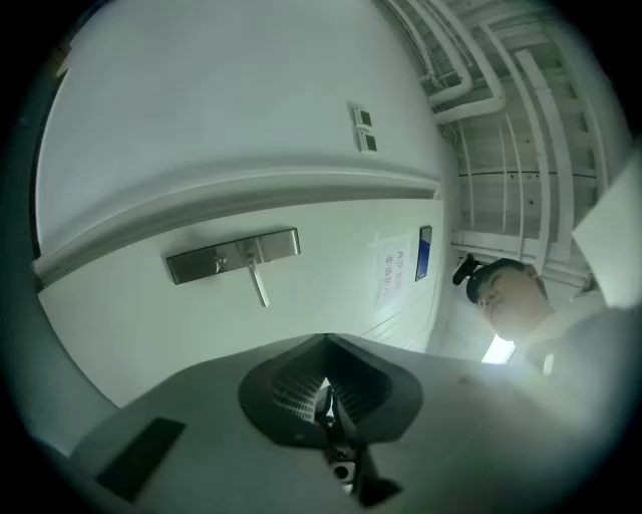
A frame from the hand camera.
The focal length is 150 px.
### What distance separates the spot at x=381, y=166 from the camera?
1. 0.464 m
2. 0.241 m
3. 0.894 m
1

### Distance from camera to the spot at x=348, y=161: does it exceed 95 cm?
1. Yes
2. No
2

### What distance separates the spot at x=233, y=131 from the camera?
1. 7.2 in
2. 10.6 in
2

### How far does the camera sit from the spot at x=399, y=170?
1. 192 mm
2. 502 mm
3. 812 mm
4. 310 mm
2

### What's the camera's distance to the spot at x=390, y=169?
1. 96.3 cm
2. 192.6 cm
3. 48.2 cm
3

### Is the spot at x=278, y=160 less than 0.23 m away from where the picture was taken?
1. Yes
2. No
2

